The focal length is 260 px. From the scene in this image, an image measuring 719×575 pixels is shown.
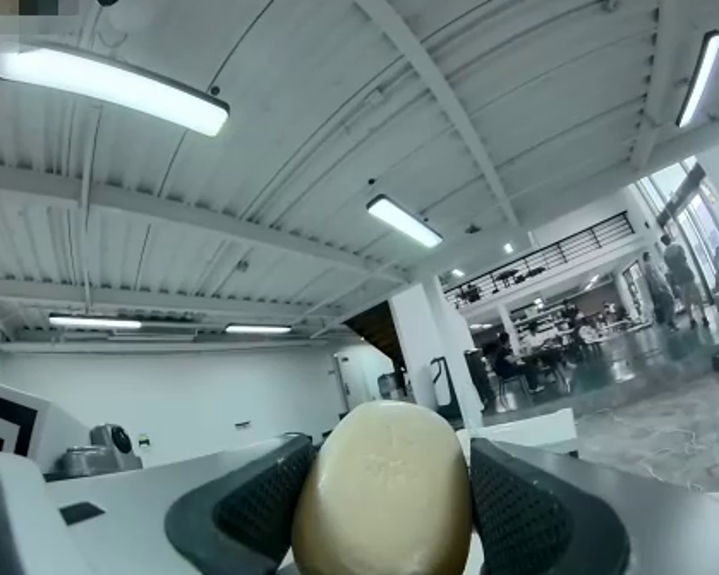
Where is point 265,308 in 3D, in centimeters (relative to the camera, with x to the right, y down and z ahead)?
(-148.1, 30.7, 397.1)

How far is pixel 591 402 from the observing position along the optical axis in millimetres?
2241

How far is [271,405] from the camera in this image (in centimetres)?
477.7

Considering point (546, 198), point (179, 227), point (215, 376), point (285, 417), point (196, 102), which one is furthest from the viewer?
point (285, 417)

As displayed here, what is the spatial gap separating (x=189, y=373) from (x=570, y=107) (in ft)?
20.036

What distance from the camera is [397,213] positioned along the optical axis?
219.0 centimetres

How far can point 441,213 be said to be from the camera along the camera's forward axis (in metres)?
2.894

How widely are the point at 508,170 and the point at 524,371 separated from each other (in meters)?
3.133

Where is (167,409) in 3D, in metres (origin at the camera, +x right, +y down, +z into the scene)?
(-3.192, 1.899, 3.489)

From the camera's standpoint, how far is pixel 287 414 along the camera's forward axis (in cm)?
491.3

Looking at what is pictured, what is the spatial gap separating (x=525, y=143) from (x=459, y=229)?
144.6cm

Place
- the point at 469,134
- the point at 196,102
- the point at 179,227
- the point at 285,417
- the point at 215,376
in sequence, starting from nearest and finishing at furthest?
1. the point at 196,102
2. the point at 469,134
3. the point at 179,227
4. the point at 215,376
5. the point at 285,417

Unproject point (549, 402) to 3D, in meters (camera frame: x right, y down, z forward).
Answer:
(2.468, 1.466, 2.649)

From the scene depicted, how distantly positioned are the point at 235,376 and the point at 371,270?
3.318 m

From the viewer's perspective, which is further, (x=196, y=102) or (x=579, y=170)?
(x=579, y=170)

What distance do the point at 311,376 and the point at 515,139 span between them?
5.591 metres

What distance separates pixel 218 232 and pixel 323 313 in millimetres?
2998

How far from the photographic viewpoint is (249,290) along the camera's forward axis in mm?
3535

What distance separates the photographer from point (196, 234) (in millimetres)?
2237

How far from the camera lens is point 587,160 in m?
2.230

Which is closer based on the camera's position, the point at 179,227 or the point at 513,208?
the point at 179,227

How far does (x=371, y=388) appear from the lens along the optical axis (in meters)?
5.582
